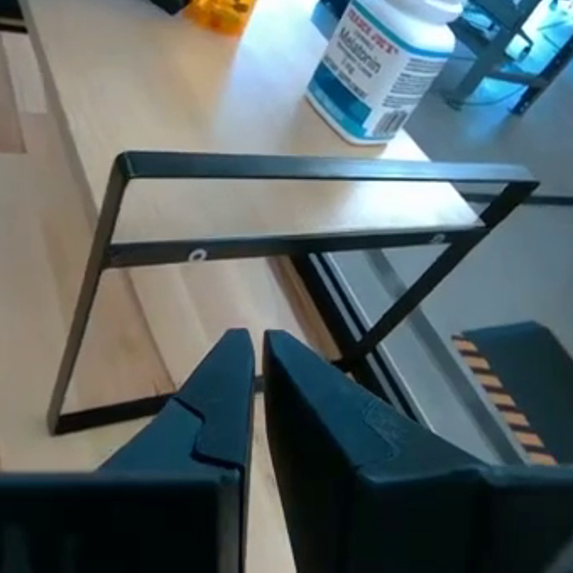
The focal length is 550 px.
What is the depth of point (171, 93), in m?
0.257
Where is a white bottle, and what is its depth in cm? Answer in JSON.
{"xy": [394, 41], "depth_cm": 24.7}
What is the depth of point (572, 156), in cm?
315.9
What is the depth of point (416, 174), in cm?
21.6
